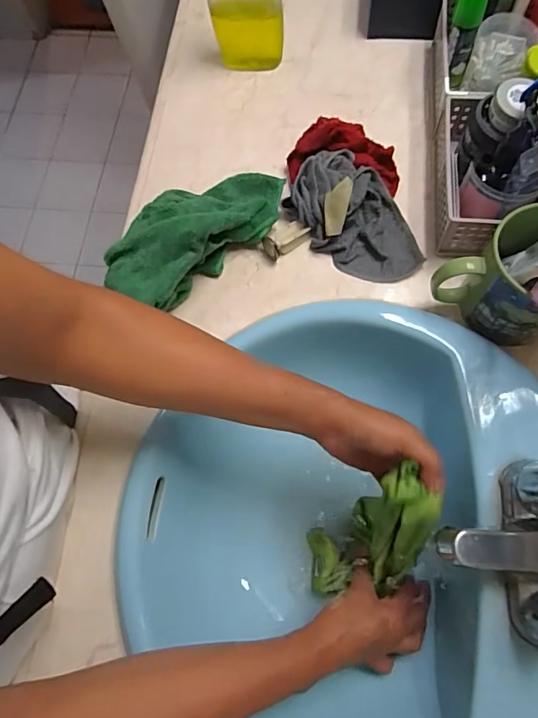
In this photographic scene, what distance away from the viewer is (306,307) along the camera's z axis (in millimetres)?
497

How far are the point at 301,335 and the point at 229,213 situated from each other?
0.152 meters

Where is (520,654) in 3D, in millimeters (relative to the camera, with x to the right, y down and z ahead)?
(213, 249, 369)

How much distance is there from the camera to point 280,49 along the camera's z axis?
1.972 ft

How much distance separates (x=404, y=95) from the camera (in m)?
0.594

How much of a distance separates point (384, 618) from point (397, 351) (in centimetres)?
26.2

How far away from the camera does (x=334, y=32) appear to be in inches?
25.04

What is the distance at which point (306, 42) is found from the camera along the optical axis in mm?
635

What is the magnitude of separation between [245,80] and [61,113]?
152.3 centimetres

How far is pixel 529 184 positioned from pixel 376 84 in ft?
1.008

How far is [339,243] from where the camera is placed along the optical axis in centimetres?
50.9

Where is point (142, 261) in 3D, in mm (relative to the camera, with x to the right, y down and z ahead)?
(-127, -100, 473)

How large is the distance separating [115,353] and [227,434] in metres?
0.237

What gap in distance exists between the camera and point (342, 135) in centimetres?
50.6

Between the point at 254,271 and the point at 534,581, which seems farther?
the point at 254,271

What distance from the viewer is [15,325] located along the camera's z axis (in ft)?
0.901

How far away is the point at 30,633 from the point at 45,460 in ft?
0.524

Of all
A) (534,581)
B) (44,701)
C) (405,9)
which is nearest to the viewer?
(44,701)

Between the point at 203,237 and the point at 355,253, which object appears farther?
the point at 355,253

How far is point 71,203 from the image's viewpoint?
5.626ft

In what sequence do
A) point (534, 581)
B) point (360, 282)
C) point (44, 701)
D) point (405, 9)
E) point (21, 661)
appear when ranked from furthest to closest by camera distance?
1. point (405, 9)
2. point (360, 282)
3. point (21, 661)
4. point (534, 581)
5. point (44, 701)

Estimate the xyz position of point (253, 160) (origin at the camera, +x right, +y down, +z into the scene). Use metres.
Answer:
(-0.018, -0.255, 0.583)

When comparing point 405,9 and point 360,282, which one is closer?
point 360,282
